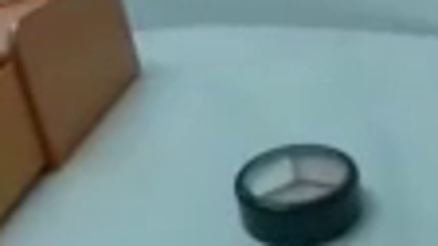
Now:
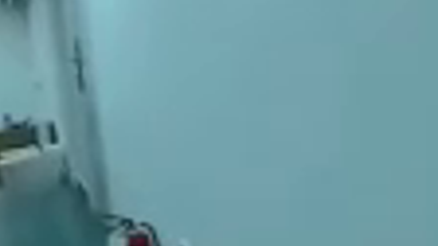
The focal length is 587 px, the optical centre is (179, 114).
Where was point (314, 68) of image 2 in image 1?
out of view
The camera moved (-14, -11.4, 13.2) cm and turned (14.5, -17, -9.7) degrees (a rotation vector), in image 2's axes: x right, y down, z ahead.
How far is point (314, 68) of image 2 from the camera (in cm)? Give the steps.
Same point in image 1: out of view, so can't triangulate
Depth ≈ 84.0 cm
